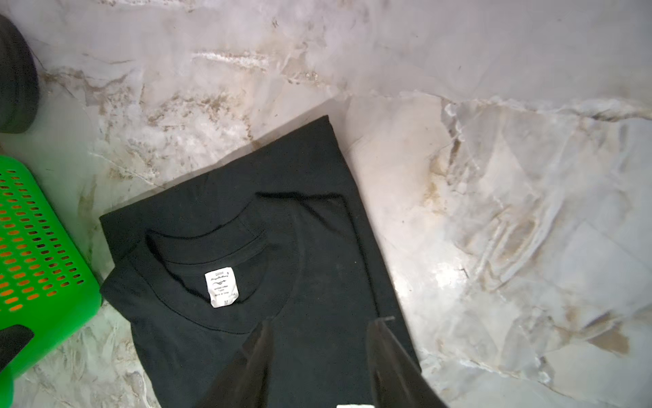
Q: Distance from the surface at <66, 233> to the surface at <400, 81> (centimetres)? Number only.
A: 38.6
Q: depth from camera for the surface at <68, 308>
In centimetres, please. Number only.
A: 23.6
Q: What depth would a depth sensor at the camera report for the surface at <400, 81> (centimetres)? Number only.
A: 15.2
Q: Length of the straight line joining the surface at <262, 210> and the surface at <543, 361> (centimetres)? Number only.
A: 22.9
